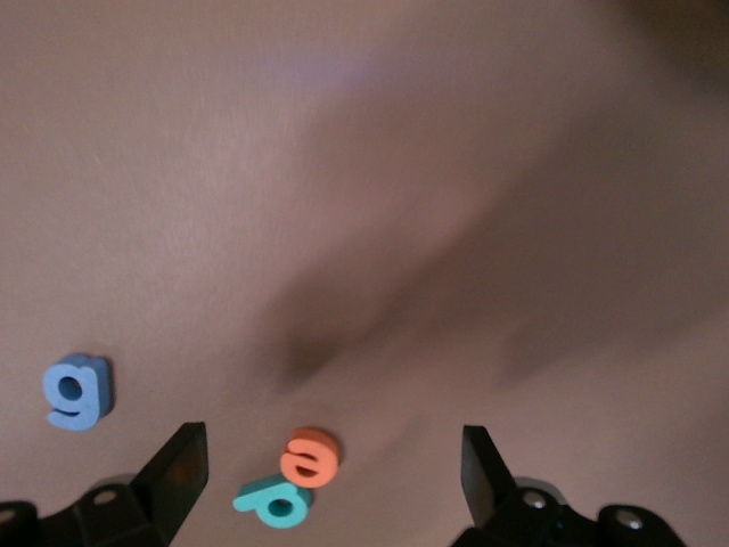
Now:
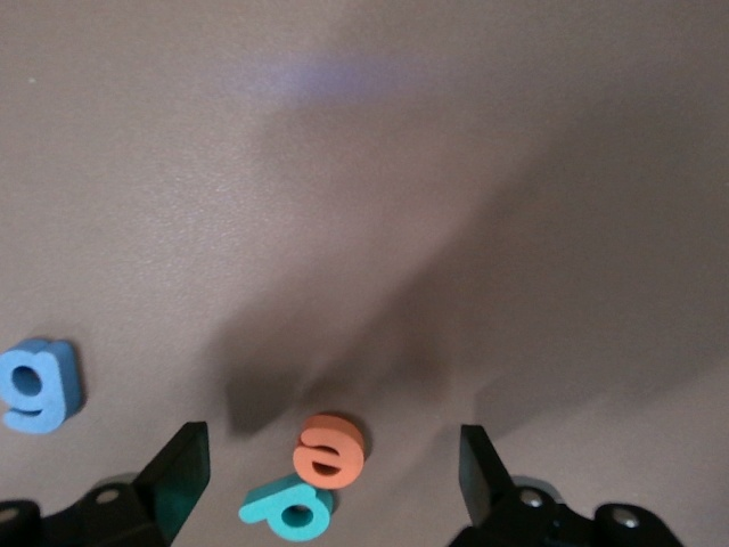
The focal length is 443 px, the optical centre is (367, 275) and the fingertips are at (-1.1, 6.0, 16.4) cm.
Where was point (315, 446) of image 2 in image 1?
[298, 453]
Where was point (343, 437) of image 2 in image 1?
[322, 447]
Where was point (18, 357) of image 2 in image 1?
[65, 369]
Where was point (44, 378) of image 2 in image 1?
[84, 387]
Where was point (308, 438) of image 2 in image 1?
[293, 446]
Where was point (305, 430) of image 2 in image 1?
[292, 440]
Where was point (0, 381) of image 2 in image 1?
[48, 387]
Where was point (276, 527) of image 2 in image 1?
[262, 515]
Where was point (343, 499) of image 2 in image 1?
[320, 495]
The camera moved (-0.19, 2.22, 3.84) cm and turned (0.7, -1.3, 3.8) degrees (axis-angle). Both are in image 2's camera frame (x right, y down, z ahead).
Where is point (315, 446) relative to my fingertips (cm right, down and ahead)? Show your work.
Match in image 1: (298, 453)
Lens distortion: small
Corrected for the turn = (298, 453) rotated by (-0.7, 1.3, -3.8) degrees = (320, 463)
Disparity in y = 463 - 446 = 17 px
Pixels from centre = 463 - 275 = 188 px
Depth = (focal length * move down - pixels from centre * move ahead) / disparity = (443 * 2.22 - 188 * 3.84) / 17 = (983.46 - 721.92) / 17 = 261.54 / 17 = 15.4 cm
Right of the camera = (x - centre x) * depth / focal length = (315 - 367) * 15.4 / 443 = -1.8 cm
Down from the camera = (y - centre y) * depth / focal length = (446 - 275) * 15.4 / 443 = 5.9 cm
Offset = (right, down, depth) - fingertips = (-1.8, 5.9, 15.4) - (-1.1, 6.0, 16.4) = (-0.7, -0.1, -1.0) cm
Between the fingers? yes
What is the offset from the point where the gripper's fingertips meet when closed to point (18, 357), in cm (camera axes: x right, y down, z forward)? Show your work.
Match in image 1: (65, 369)
Lens distortion: small
Corrected for the turn = (65, 369) rotated by (-0.7, 1.3, -3.8) degrees = (86, 392)
Disparity in x = 86 - 18 = 68 px
Pixels from centre = 86 - 367 = -281 px
Depth = (focal length * move right - pixels from centre * move ahead) / disparity = (443 * (-0.19) - (-281) * 3.84) / 68 = (-84.17 - (-1079.04)) / 68 = 994.87 / 68 = 14.6 cm
Right of the camera: about -11.7 cm
Down from the camera: about 2.7 cm
Offset = (right, down, depth) - fingertips = (-11.7, 2.7, 14.6) - (-1.1, 6.0, 16.4) = (-10.6, -3.3, -1.8) cm
Between the fingers? no
